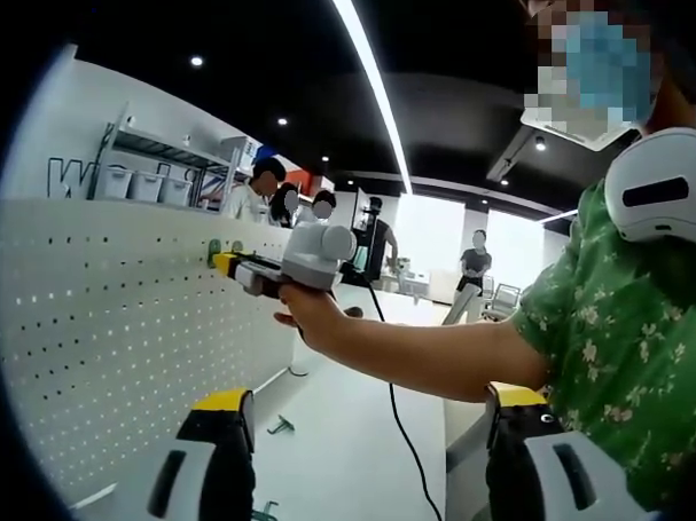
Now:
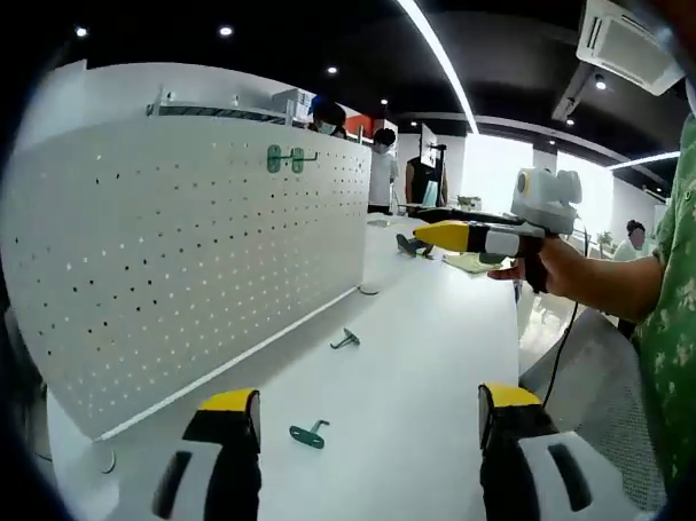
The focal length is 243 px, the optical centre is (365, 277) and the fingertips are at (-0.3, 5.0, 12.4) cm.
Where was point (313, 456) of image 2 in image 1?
out of view
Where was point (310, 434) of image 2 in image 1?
[263, 514]
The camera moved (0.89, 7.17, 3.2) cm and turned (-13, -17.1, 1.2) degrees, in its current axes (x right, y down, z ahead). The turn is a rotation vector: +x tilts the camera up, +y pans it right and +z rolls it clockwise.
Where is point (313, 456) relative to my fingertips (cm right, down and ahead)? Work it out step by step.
In image 1: out of view, so can't triangulate
Depth by eye ≈ 21.7 cm
Right of the camera ≈ -6.0 cm
Down from the camera ≈ 20.5 cm
Offset = (right, down, depth) - fingertips = (-6.0, 20.5, 21.7) - (-0.3, 5.0, 12.4) = (-5.7, 15.5, 9.3) cm
Is that point where the fingertips would close? no
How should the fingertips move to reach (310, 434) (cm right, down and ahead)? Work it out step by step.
In image 1: (263, 514)
Lens distortion: too large to triangulate
Depth by eye ≈ 22.8 cm
Right of the camera ≈ -6.3 cm
Down from the camera ≈ 17.8 cm
Offset = (right, down, depth) - fingertips = (-6.3, 17.8, 22.8) - (-0.3, 5.0, 12.4) = (-6.0, 12.8, 10.4) cm
Is that point where the fingertips would close? no
